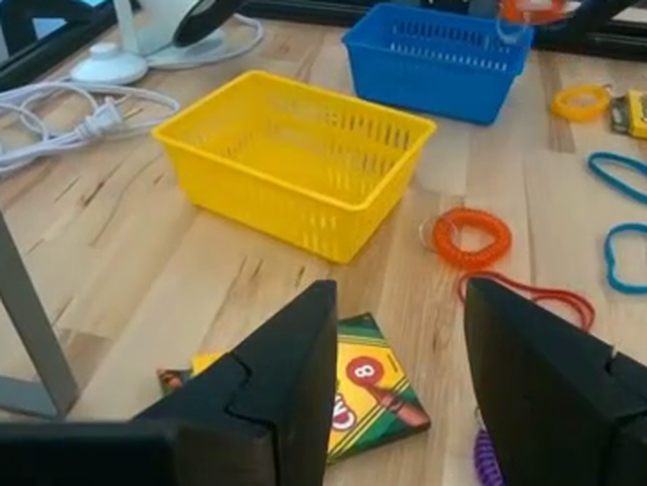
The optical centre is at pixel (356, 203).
[request] Give the coordinates of the orange coil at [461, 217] relative to where the fingertips meet when the gripper is closed, in centimetres, camera axes x right, y down, z forward.
[reply] (6.2, -0.9, 28.4)
